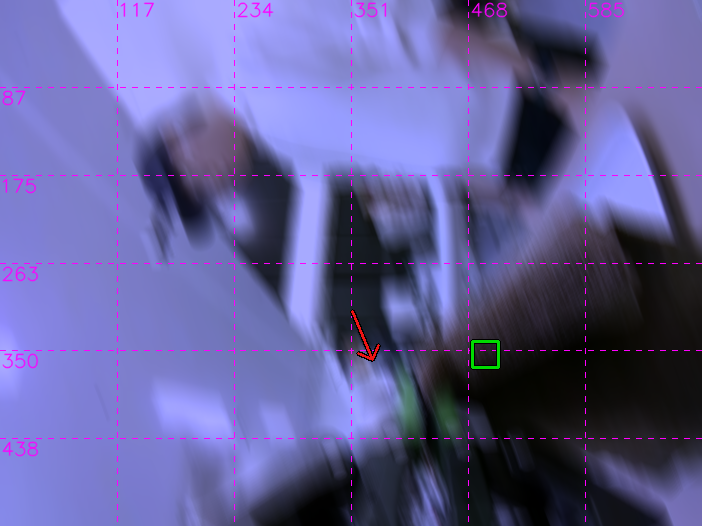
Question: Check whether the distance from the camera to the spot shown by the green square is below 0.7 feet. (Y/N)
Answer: Y.

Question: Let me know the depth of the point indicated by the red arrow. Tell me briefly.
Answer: Roughly 9.1 feet.

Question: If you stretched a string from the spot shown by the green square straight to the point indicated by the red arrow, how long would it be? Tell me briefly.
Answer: Roughly 9.0 feet in a straight line.

